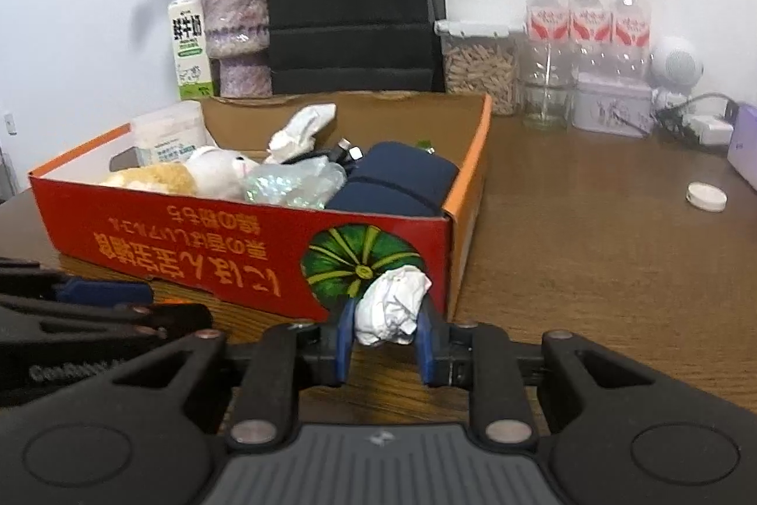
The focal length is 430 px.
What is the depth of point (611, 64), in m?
0.521
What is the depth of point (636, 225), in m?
0.289
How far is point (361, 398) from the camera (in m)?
0.176
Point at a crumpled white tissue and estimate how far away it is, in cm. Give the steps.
Position in the image: (392, 304)
Endpoints: (376, 345), (403, 265)
Size in pixels = √((403 − 376)² + (345 − 265)²) = 84 px
True size ≈ 2.7 cm
Distance from the camera = focal length × true size / size in pixels = 430 × 2.7 / 84 = 13.8 cm
